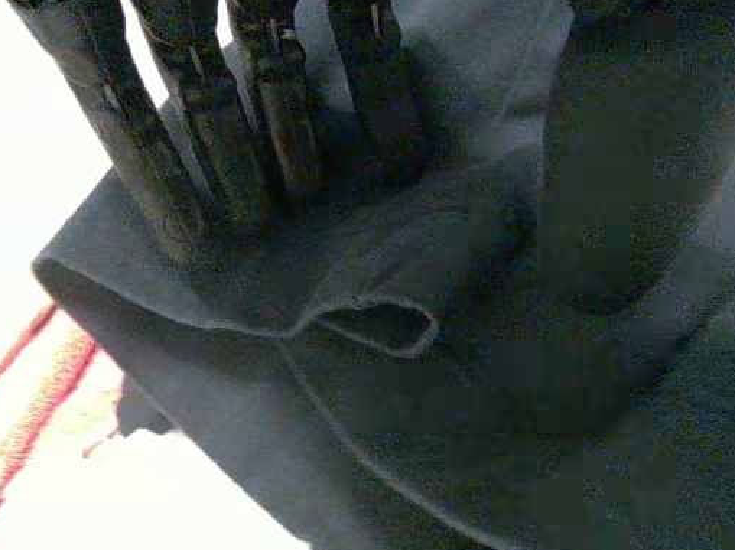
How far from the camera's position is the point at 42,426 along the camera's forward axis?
0.25m

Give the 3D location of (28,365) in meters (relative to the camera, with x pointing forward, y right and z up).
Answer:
(0.264, -0.162, -0.043)

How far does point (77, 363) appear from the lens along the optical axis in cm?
26.6

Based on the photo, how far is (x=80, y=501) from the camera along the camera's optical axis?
21.1 cm

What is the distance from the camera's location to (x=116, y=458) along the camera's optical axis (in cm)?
21.5

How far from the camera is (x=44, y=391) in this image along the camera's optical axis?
0.26 meters

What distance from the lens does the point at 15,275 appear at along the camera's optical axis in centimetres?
29.1

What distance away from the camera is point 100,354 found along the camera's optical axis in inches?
10.66

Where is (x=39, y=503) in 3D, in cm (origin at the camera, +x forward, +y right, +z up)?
(22.1, -13.1, -9.1)

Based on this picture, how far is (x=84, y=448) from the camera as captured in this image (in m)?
0.23

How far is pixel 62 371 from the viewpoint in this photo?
0.26 m
